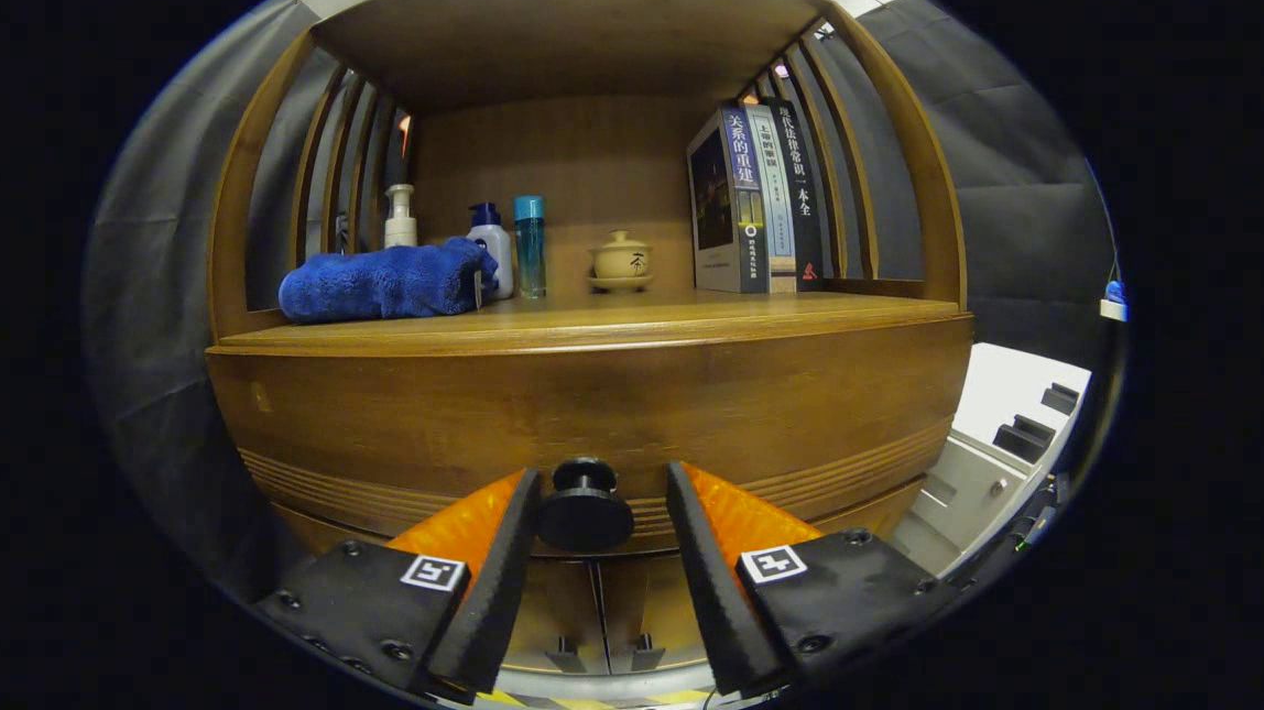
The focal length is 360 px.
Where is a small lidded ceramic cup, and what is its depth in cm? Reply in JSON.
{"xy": [621, 261], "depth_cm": 44.8}
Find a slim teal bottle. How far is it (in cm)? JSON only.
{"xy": [530, 246], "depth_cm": 45.0}
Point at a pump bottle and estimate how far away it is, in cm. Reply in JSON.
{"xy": [400, 217], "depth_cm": 40.8}
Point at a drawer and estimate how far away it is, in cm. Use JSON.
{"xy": [591, 418], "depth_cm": 15.5}
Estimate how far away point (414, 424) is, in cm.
15.4
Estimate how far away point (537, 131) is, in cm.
48.8
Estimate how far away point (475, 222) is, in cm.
44.1
